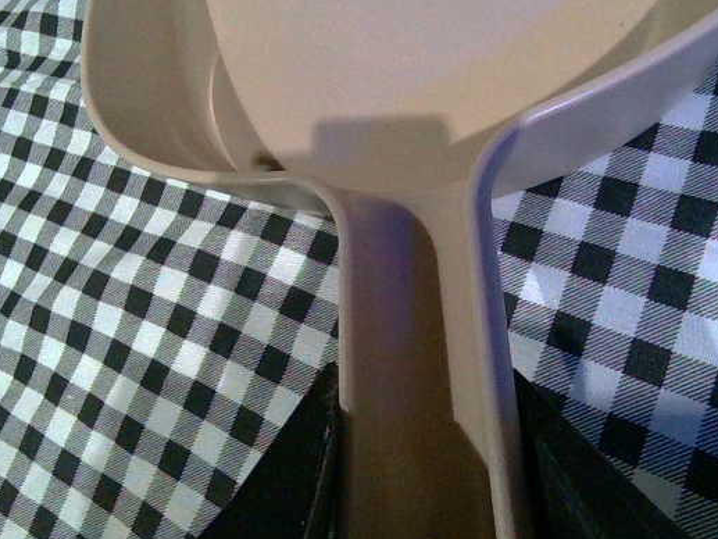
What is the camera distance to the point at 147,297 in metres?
0.21

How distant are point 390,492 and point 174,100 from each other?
17.0 cm

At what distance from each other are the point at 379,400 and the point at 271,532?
0.103 ft

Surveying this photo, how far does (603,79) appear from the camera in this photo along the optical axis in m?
0.09

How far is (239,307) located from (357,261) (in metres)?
0.10

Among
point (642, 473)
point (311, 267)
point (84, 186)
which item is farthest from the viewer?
point (84, 186)

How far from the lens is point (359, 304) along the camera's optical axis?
0.10 metres

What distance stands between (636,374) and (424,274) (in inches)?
2.88

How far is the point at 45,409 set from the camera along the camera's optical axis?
0.21 meters

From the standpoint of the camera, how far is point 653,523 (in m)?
0.06

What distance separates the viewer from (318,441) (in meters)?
0.08

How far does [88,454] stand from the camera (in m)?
0.20

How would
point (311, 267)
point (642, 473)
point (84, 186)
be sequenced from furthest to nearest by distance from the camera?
1. point (84, 186)
2. point (311, 267)
3. point (642, 473)

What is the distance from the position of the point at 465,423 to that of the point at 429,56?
0.14m

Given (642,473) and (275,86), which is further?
(275,86)

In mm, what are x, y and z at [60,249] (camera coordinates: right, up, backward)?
(-124, 8, -230)

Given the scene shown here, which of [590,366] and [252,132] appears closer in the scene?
[590,366]

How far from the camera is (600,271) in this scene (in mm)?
149

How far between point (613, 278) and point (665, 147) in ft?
0.13

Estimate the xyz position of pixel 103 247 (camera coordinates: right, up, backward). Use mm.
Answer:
(-102, 9, -221)

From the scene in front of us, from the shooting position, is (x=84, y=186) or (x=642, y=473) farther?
(x=84, y=186)

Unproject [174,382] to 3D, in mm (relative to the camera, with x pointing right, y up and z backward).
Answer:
(-63, -39, -192)

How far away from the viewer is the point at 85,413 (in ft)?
0.67
